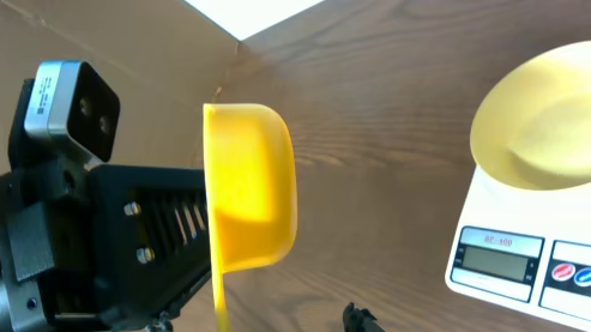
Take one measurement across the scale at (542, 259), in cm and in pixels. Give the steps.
Real size ~ 20.4 cm
Edge pixels: (539, 56), (539, 315)
Apparent size = 315 - 56 = 259 px
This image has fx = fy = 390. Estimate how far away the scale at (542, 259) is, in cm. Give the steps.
Distance from the camera = focal length * real size / apparent size = 390 * 20.4 / 259 = 30.7 cm
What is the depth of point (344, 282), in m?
0.483
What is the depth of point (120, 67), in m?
0.865
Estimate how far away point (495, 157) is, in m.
0.325
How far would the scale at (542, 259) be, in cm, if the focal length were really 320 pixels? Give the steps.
Distance from the camera = focal length * real size / apparent size = 320 * 20.4 / 259 = 25.2 cm
